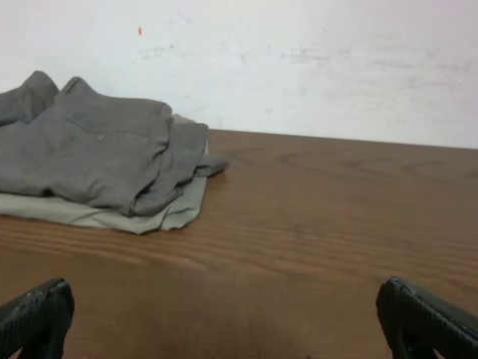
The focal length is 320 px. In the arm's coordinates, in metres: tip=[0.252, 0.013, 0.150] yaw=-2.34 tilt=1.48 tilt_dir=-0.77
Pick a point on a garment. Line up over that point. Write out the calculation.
Garment: at (82, 146)
Going straight down, the gripper lands: below the picture
Offset right in the picture: about -0.188 m
Offset up in the picture: about 0.326 m
Picture right, in the arm's axes = (cos(yaw), sin(yaw)) = (cos(-2.34), sin(-2.34)) = (-0.696, -0.718)
Picture up, in the arm's axes = (-sin(yaw), cos(yaw)) = (0.718, -0.696)
Move = offset right * picture right + offset up * picture up = -0.188 * (-0.696, -0.718) + 0.326 * (0.718, -0.696) = (0.365, -0.092) m
Target = tip + move = (0.252, 0.013) + (0.365, -0.092) = (0.617, -0.079) m
Length of the move = sqrt(0.365^2 + (-0.092)^2) = 0.376 m
Already lined up (within 0.02 m)? 0.376 >= 0.02, so no
